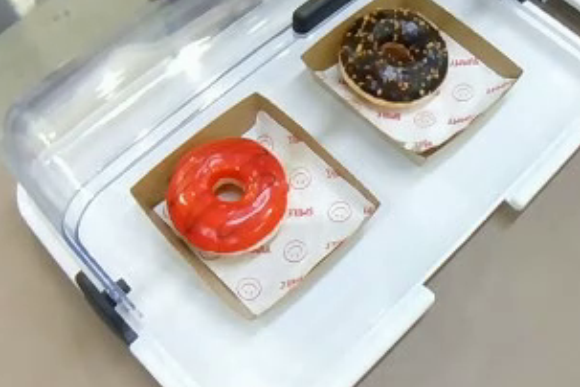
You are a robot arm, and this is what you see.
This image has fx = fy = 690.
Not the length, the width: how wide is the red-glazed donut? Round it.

The red-glazed donut: about 0.09 m.

